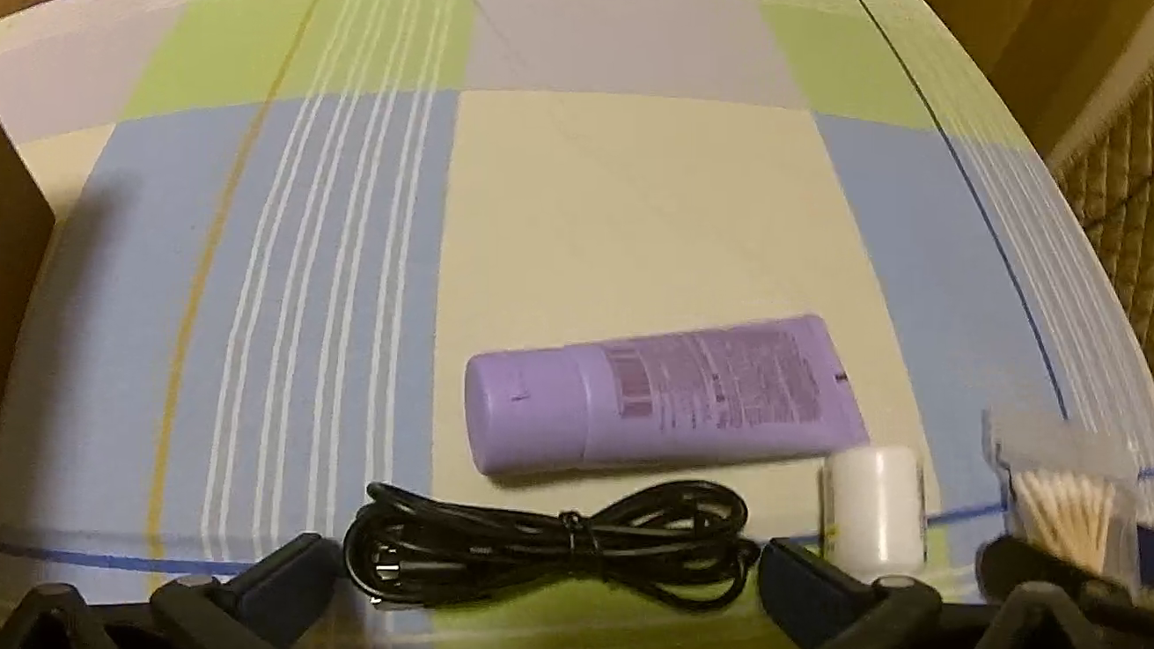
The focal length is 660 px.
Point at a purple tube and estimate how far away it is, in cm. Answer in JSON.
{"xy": [662, 397], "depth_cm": 14.9}
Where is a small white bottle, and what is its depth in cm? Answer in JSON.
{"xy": [873, 512], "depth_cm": 14.1}
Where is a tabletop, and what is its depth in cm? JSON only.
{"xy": [627, 203], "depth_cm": 20.8}
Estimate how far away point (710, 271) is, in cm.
19.8
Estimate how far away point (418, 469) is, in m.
0.161
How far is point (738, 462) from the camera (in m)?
0.169
